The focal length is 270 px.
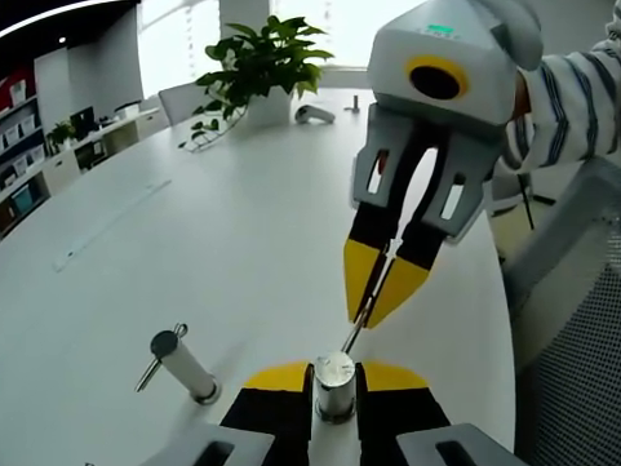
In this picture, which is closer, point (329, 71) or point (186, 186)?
point (186, 186)

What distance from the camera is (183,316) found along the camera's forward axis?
0.739ft

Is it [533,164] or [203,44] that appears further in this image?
[203,44]

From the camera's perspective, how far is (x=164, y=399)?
157 millimetres

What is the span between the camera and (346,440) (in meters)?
0.134

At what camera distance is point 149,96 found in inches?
125.81

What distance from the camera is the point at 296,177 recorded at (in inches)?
17.84

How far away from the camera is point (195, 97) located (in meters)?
1.248

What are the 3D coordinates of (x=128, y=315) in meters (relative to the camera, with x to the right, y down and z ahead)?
(-0.188, 0.081, 0.225)

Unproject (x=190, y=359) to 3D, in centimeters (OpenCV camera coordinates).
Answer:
(-7.3, 7.5, 14.0)

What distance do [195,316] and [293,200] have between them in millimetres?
217

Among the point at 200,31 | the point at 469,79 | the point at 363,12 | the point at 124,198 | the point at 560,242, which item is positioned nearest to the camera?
the point at 469,79

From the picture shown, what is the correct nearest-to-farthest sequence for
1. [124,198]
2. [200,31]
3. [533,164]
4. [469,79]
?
[469,79] < [533,164] < [124,198] < [200,31]

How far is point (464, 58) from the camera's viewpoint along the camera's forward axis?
79mm

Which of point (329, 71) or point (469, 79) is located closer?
point (469, 79)

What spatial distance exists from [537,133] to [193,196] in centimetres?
46.2

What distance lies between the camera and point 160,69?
9.430 feet

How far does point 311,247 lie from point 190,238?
0.160m

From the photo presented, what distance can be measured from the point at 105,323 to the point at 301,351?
211 millimetres

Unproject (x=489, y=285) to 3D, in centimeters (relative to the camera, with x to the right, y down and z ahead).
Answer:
(17.7, 5.1, 22.6)

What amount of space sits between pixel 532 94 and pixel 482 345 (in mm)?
198

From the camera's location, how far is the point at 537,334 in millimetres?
184

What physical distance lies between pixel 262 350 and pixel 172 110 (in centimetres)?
132.5
